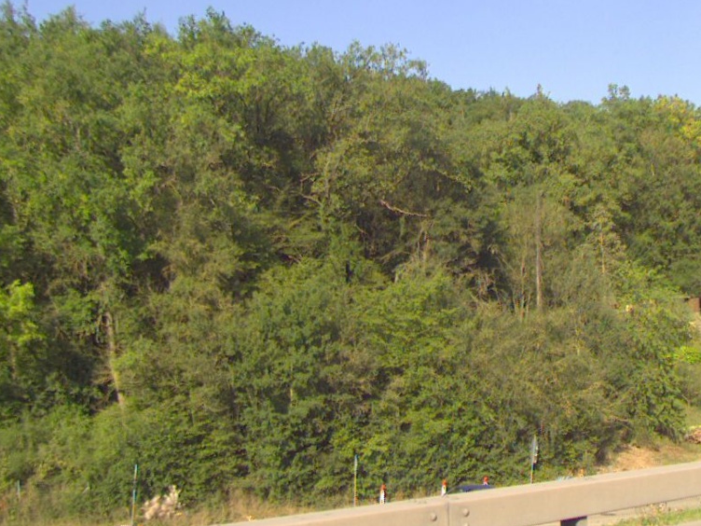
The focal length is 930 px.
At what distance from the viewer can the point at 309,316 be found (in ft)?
147

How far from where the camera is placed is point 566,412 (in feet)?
167

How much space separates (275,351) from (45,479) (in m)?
12.4

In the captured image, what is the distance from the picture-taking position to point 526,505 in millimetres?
47616

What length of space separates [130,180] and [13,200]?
10.9 meters

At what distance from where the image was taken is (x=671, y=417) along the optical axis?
5997 centimetres

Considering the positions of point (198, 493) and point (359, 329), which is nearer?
point (198, 493)

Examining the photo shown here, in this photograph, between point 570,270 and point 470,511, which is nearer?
point 470,511

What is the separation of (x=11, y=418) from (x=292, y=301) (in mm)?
16135

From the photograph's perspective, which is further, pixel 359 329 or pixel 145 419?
pixel 359 329

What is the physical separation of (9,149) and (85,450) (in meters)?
14.8

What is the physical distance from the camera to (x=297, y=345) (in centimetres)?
4481

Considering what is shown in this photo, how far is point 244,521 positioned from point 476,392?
1331 cm

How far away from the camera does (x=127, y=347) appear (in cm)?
4762

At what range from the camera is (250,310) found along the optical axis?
164 ft

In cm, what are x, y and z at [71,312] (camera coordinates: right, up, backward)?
(-1435, -252, -4834)

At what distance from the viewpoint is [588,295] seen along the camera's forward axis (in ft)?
196

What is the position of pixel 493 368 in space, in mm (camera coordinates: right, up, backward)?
(7479, -5324, -47562)

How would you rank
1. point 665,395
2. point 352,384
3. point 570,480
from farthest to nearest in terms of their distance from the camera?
1. point 665,395
2. point 570,480
3. point 352,384

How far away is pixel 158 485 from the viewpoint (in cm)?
4333

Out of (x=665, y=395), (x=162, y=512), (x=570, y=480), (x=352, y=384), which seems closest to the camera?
(x=162, y=512)

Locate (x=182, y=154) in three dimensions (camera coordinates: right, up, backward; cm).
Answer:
(-897, 555, -5088)

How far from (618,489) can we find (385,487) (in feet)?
47.7
